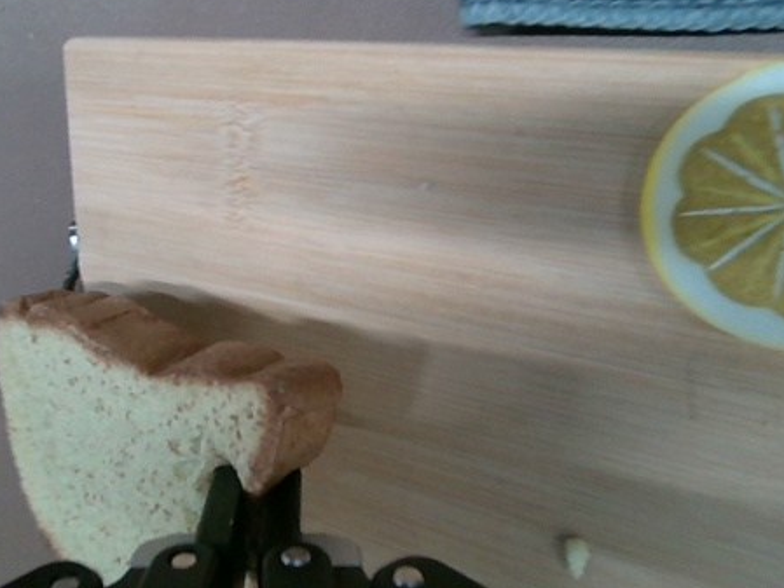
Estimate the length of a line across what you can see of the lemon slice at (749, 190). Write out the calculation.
True span ≈ 5.5 cm
Edge pixels: (749, 74), (749, 339)
Apparent span = 339 - 74 = 265 px
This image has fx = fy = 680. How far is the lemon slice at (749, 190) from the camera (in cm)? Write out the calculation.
Distance from the camera = focal length × true span / apparent span = 680 × 5.5 / 265 = 14.1 cm
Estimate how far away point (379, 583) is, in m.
0.109
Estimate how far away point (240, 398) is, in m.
0.149
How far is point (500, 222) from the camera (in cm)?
16.4
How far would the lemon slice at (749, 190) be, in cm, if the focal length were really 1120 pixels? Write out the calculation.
Distance from the camera = focal length × true span / apparent span = 1120 × 5.5 / 265 = 23.2 cm
